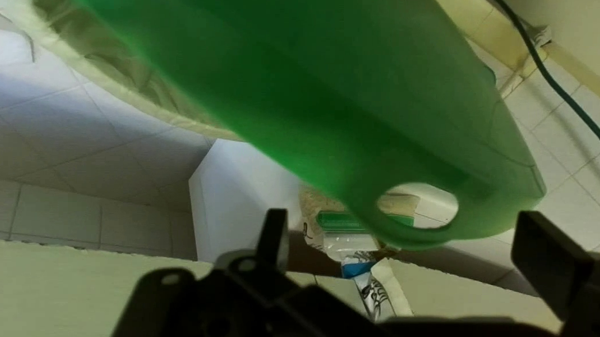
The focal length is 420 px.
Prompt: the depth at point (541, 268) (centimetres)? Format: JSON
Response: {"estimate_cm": 13.6}

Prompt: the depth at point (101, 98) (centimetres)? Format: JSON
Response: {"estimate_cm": 56.3}

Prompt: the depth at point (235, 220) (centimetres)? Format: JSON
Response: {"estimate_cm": 52.2}

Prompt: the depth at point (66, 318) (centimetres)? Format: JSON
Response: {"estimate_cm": 22.8}

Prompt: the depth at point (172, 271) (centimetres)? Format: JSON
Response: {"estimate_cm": 11.0}

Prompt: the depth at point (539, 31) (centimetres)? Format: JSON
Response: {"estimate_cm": 70.9}

